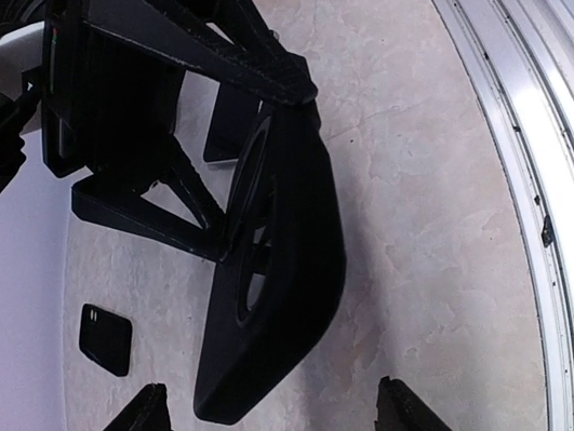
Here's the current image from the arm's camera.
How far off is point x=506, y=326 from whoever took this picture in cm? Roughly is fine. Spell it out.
eighteen centimetres
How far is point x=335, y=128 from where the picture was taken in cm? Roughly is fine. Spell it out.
twenty-nine centimetres
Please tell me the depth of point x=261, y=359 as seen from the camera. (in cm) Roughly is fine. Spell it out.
eight centimetres
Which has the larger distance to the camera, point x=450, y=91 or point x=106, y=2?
point x=450, y=91
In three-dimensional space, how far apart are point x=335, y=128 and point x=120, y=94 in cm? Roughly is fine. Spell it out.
eighteen centimetres
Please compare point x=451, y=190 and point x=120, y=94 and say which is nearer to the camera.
point x=120, y=94
